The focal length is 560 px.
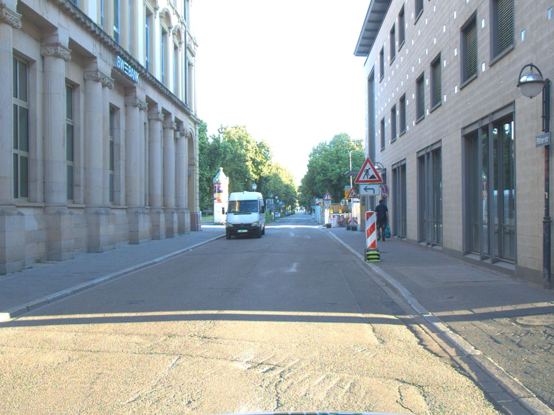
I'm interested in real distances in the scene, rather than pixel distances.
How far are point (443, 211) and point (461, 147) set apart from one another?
8.75ft

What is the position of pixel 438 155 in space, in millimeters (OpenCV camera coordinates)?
(5436, -1668, 18747)

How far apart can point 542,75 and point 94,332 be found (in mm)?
8571

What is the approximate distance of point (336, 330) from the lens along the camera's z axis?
7289 millimetres

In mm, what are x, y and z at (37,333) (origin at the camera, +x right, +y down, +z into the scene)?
(-3147, 1577, 7427)

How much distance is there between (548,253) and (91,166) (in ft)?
48.3

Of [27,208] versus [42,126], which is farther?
[42,126]

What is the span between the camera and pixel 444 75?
17.0 m

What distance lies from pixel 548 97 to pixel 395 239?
627 inches

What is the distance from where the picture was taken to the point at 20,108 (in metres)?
15.6

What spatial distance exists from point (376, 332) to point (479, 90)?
8607 millimetres

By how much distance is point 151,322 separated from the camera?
779 centimetres

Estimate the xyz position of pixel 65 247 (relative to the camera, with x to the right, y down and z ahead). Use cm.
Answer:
(-607, 110, 1622)

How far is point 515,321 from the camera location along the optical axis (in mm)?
7386

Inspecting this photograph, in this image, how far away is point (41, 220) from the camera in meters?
15.8

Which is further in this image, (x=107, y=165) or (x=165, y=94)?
(x=165, y=94)

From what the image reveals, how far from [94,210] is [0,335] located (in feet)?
39.5

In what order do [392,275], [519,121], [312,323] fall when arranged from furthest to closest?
[392,275], [519,121], [312,323]

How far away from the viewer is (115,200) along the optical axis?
2302 cm

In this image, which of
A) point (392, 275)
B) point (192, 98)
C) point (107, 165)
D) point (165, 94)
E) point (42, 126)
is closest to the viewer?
point (392, 275)

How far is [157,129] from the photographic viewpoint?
27.2 metres

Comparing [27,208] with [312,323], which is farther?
[27,208]

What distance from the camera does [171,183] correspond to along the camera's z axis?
3005cm
